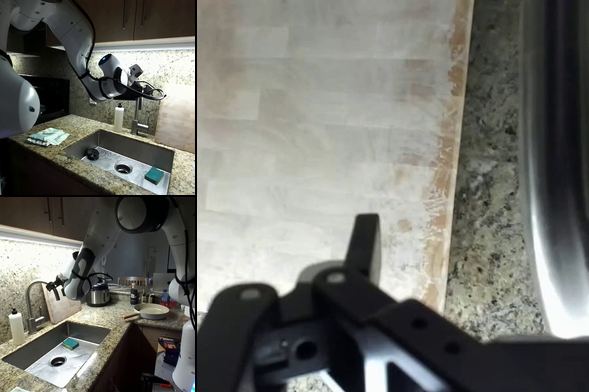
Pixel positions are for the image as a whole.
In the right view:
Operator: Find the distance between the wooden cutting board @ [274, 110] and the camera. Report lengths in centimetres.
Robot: 39.0
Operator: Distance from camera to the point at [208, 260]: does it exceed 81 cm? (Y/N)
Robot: N
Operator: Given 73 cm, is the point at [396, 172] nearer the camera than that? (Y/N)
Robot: Y
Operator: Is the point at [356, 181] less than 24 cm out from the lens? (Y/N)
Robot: N
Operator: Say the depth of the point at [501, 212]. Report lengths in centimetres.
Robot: 37.2
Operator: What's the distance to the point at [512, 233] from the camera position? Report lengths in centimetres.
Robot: 36.6
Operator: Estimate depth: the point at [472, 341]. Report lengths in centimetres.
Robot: 8.7
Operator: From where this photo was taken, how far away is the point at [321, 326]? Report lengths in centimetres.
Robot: 11.4
